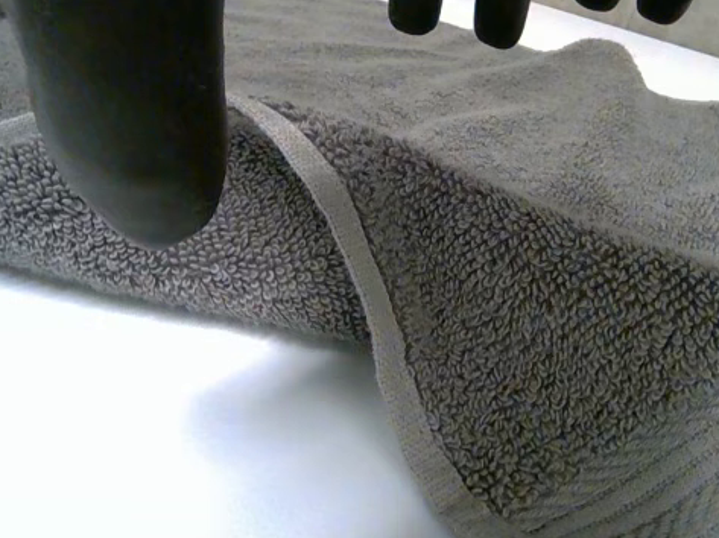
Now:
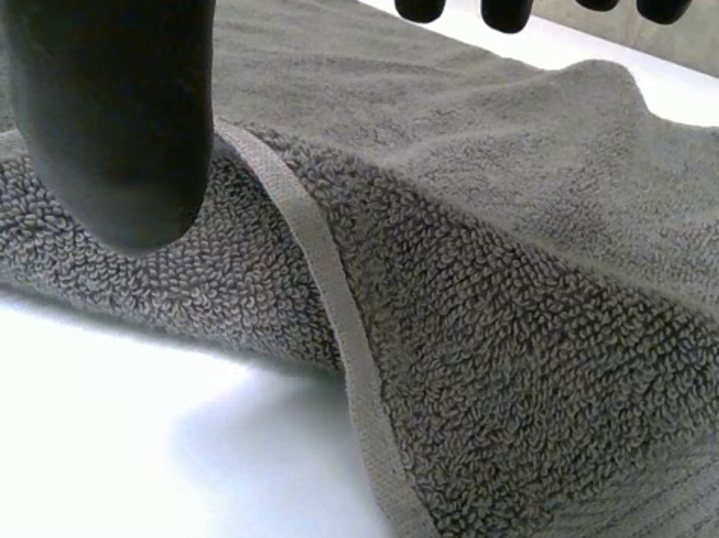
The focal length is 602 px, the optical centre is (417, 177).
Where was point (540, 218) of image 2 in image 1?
[546, 191]
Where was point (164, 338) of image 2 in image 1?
[184, 315]
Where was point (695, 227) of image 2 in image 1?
[699, 196]
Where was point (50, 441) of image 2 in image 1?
[79, 418]
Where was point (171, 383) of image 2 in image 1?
[193, 360]
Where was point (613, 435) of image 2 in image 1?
[634, 390]
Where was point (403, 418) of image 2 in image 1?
[428, 380]
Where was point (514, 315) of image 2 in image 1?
[532, 276]
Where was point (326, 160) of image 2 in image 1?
[342, 130]
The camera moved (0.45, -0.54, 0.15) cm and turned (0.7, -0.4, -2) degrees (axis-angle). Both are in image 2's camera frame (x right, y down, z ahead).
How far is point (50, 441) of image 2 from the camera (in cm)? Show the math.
Match in image 1: (79, 418)
Lens distortion: small
Without the rotation = (79, 418) rotated by (-0.7, 0.4, 2) degrees = (75, 414)
Disparity in y = 414 - 441 = -27 px
Pixels from centre = 414 - 177 = 237 px
Depth = (focal length * move down - pixels from centre * move ahead) / disparity = (602 * (-0.54) - 237 * 0.15) / (-27) = (-325.08 - 35.55) / (-27) = -360.63 / (-27) = 13.4 cm
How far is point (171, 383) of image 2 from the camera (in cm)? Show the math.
Match in image 1: (193, 360)
Lens distortion: small
Without the rotation = (193, 360) rotated by (-0.7, 0.4, 2) degrees = (191, 360)
Disparity in y = 360 - 383 = -23 px
Pixels from centre = 360 - 177 = 183 px
Depth = (focal length * move down - pixels from centre * move ahead) / disparity = (602 * (-0.54) - 183 * 0.15) / (-23) = (-325.08 - 27.45) / (-23) = -352.53 / (-23) = 15.3 cm
